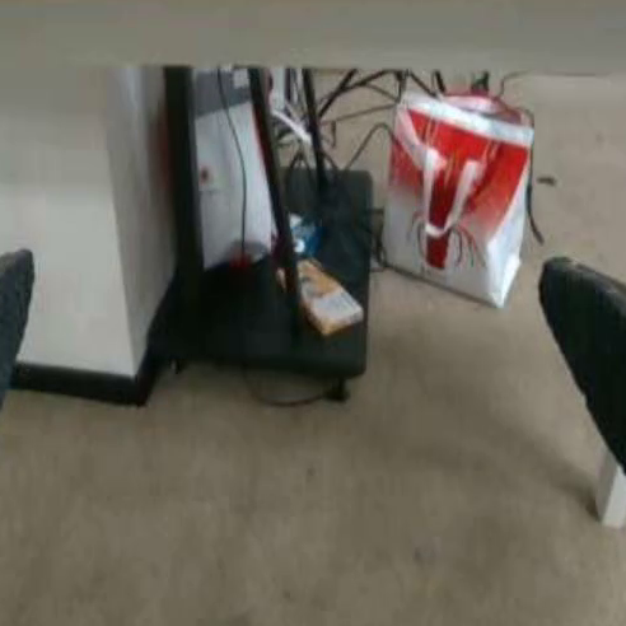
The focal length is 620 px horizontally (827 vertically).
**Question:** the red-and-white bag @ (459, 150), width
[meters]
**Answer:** around 0.28 m

